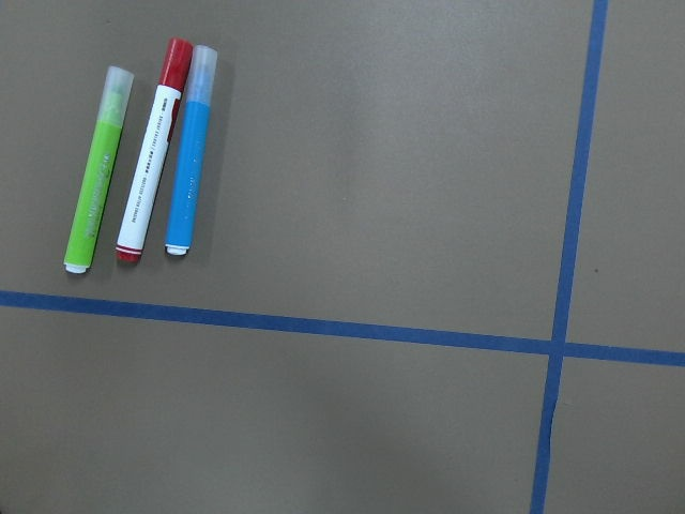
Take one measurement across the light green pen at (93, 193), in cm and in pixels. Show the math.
True span: about 13.5 cm
Edge pixels: (75, 272), (122, 68)
Apparent span = sqrt((122 - 75)^2 + (272 - 68)^2) = 209 px
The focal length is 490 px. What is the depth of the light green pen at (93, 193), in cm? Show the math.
Distance = focal length * true span / apparent span = 490 * 13.5 / 209 = 31.7 cm
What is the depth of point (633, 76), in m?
0.34
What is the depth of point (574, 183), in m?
0.34
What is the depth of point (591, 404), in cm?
34.9
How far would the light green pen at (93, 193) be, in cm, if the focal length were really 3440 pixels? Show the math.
Distance = focal length * true span / apparent span = 3440 * 13.5 / 209 = 222.2 cm
